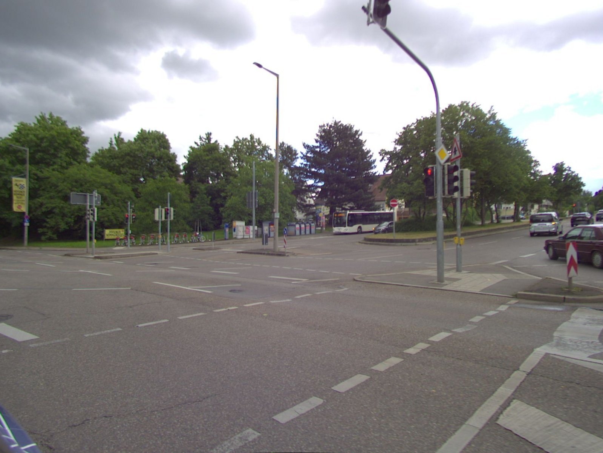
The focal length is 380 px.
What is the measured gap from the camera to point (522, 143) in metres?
33.2

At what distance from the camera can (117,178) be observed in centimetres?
4977

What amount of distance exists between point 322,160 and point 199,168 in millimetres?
19651

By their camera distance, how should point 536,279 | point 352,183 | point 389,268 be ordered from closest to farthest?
point 536,279, point 389,268, point 352,183

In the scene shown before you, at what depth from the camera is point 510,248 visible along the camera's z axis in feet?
60.3

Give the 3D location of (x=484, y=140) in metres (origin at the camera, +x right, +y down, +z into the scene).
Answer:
(15.18, -6.95, 31.49)

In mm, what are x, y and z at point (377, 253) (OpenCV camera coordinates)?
(3906, 1323, 19395)

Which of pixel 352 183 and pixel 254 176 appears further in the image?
pixel 352 183

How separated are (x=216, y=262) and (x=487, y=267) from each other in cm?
1085

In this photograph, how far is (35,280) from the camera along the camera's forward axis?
10655mm

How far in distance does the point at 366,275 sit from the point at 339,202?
57202 millimetres

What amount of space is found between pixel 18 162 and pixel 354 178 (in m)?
45.6

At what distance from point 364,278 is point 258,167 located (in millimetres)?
39548

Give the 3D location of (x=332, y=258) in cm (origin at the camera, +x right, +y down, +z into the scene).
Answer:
(143, 142, 1753)

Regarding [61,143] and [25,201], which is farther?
[61,143]

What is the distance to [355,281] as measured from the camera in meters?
10.1

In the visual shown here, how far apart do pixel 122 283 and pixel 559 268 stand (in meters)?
12.4

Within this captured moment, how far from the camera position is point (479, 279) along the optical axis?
966 cm

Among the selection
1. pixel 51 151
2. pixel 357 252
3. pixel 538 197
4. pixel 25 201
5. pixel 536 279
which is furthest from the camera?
pixel 538 197

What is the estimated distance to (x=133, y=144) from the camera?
5351 cm

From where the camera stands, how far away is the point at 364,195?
6190cm

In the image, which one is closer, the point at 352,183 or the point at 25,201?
the point at 25,201

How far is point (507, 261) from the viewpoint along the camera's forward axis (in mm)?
13231
